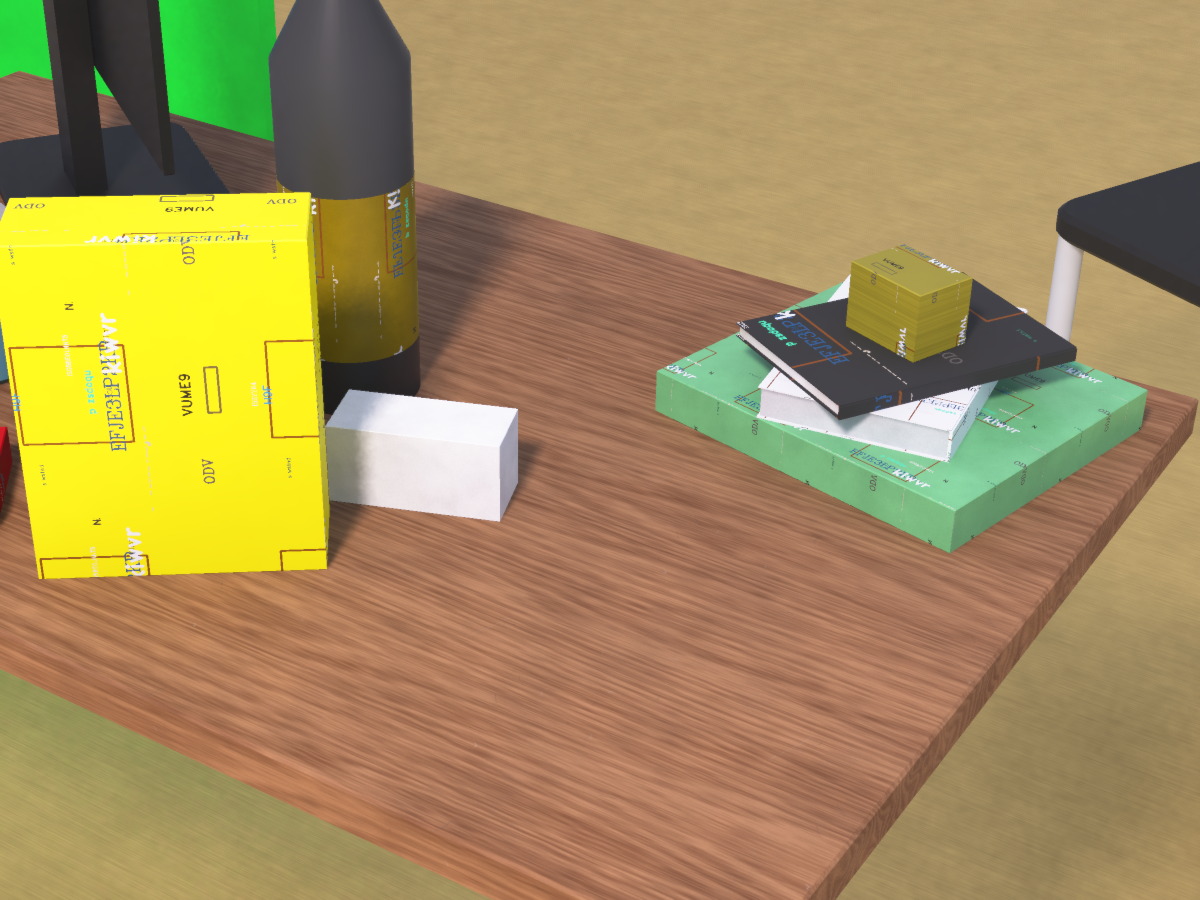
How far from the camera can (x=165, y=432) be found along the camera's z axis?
1.120 m

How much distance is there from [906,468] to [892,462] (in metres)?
0.010

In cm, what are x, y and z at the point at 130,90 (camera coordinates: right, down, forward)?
(-33.8, -25.9, 145.0)

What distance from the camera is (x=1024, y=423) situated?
4.192 ft

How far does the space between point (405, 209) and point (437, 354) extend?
0.153 metres

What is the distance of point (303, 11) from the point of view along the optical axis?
4.000 feet

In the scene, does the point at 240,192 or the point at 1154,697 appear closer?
the point at 240,192

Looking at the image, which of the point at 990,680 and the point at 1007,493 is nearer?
the point at 990,680

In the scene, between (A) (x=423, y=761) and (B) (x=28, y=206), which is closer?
(A) (x=423, y=761)

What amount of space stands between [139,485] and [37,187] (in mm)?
574

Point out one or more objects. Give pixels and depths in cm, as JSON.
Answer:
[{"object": "block", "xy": [422, 455], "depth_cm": 121.1}, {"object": "box", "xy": [908, 302], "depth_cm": 126.2}]

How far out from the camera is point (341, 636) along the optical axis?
112.0 cm

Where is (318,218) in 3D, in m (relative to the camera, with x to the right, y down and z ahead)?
(-0.177, -0.145, 1.262)

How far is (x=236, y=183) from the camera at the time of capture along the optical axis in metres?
1.663

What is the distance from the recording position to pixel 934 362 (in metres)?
1.277

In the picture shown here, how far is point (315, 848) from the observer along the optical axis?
190.2cm

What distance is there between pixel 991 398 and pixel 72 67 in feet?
2.488

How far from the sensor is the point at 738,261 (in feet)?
9.975
